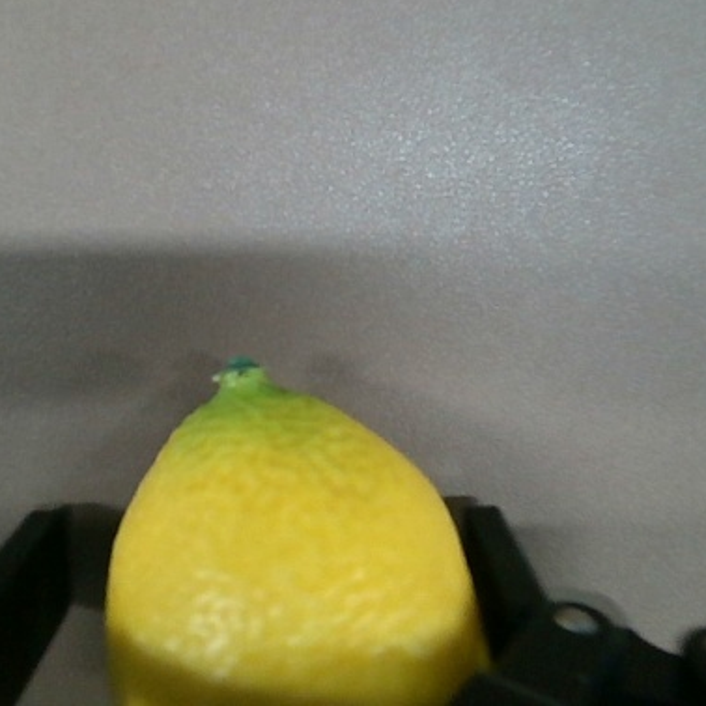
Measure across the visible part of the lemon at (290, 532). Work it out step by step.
Actual size ~ 5.2 cm
Edge pixels: (120, 532), (454, 532)
Size in pixels = 454 - 120 = 334 px
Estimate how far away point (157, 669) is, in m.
0.10
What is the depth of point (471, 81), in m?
0.14
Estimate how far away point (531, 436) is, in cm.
14.8
